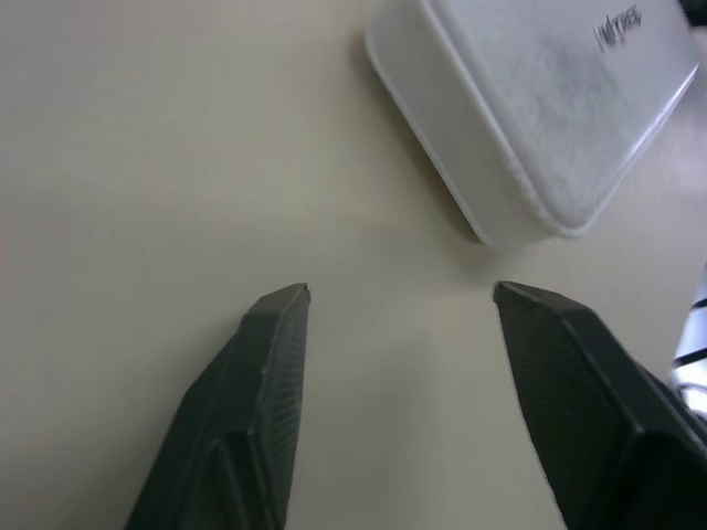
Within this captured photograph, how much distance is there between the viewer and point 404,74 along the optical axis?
0.115 m

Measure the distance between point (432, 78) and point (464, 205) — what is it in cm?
3.8

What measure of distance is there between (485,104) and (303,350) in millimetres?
73

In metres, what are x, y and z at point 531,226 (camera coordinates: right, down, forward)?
(0.048, -0.011, 0.118)

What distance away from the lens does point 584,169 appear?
12.0 cm

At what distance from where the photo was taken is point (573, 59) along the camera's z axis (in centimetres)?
12.4

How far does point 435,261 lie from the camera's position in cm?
13.1

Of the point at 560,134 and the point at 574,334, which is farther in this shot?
the point at 560,134

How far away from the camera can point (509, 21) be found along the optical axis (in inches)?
4.38

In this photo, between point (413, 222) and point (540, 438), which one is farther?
point (413, 222)

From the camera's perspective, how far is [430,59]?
107mm

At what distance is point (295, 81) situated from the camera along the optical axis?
114 mm

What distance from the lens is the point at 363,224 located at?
0.119m

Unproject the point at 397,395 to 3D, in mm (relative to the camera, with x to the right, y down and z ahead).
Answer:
(11, 31, 106)

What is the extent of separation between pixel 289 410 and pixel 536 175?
0.083 m

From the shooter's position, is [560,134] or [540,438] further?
[560,134]

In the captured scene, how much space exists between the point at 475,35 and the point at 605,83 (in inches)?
2.21

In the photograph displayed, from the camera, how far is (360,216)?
11.9cm

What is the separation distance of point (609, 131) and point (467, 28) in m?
0.059

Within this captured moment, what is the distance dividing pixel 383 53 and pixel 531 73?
39mm

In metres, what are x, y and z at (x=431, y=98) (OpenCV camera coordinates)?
(0.020, -0.044, 0.114)
